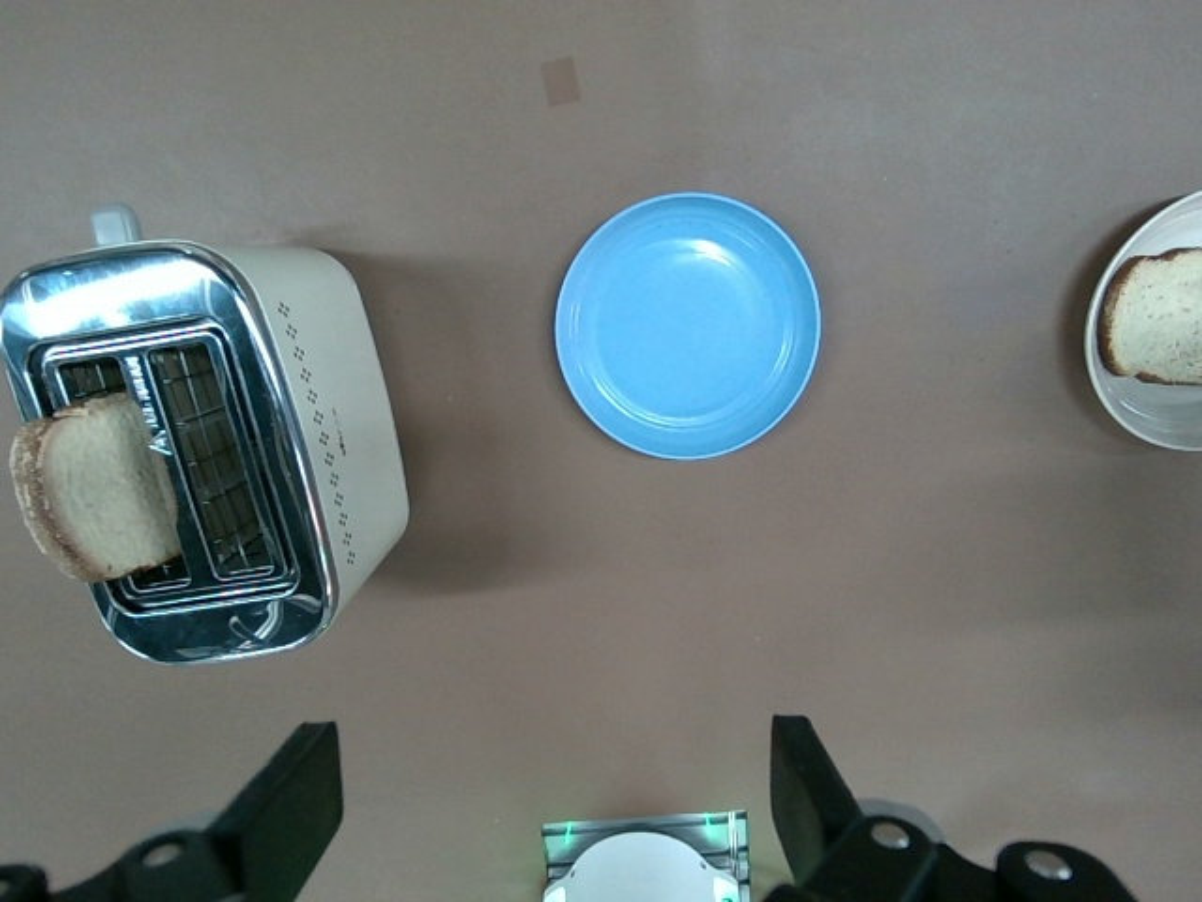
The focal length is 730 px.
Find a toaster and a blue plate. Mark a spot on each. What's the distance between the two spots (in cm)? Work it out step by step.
Toaster: pixel (339, 451), depth ≈ 46.0 cm
Blue plate: pixel (688, 324), depth ≈ 55.7 cm
Offset across the image ≈ 25.2 cm
Depth offset = 55.7 - 46.0 = 9.7 cm
Straight-line distance = sqrt(offset across the image^2 + depth offset^2) = sqrt(25.2^2 + 9.7^2) = 27.0 cm
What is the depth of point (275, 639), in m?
0.445
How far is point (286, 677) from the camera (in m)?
0.653
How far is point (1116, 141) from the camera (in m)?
0.526
